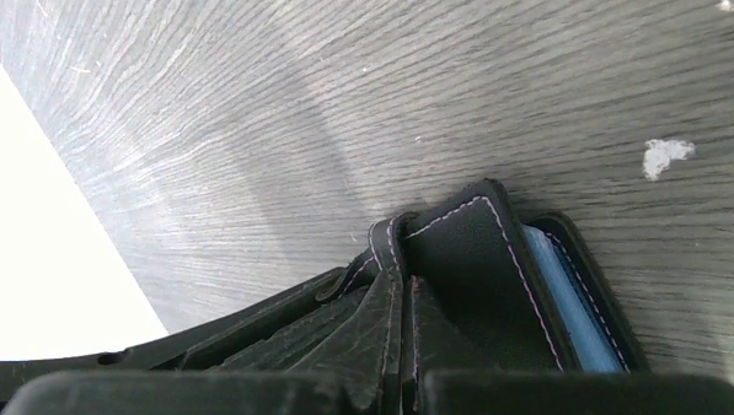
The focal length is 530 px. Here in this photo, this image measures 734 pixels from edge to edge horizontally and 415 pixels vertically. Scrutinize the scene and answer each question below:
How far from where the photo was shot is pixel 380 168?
0.525 feet

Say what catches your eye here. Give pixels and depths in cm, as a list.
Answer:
- blue sleeve (572, 302): 11.4 cm

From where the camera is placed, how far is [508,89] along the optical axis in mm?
112

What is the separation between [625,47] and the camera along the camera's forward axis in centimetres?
8.9

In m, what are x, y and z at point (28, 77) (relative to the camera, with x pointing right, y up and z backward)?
(-0.280, 0.108, -0.471)

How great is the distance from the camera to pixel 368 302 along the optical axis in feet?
0.391

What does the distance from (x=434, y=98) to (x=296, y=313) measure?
0.083 meters

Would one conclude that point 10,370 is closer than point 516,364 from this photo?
No

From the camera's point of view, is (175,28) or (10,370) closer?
(10,370)

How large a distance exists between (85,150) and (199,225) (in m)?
0.193

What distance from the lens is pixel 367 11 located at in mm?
133

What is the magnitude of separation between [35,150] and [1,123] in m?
0.038

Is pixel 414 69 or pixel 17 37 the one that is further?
pixel 17 37

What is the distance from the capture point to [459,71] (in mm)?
120

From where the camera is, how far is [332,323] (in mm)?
162

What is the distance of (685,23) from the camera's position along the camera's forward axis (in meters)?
0.080

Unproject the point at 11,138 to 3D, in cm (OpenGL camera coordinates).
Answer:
(-37.0, 7.2, -59.2)

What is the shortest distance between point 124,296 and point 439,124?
611 millimetres
